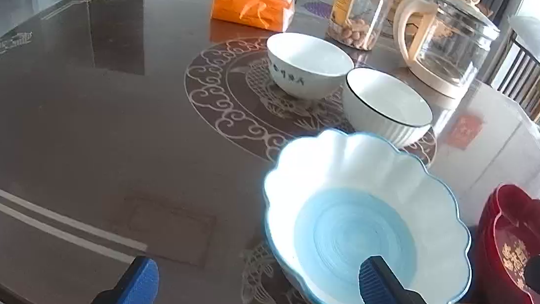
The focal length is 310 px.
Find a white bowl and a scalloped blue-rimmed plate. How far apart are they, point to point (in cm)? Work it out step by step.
White bowl: at (317, 62), depth ≈ 39.3 cm
Scalloped blue-rimmed plate: at (345, 198), depth ≈ 26.9 cm
Gap across the image ≈ 17.8 cm
Depth gap = 39.3 - 26.9 = 12.4 cm
Total distance = √(gap across the image² + depth gap²) = √(17.8² + 12.4²) = 21.7 cm
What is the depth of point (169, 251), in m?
0.220
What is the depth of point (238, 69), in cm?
40.8
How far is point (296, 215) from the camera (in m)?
0.247
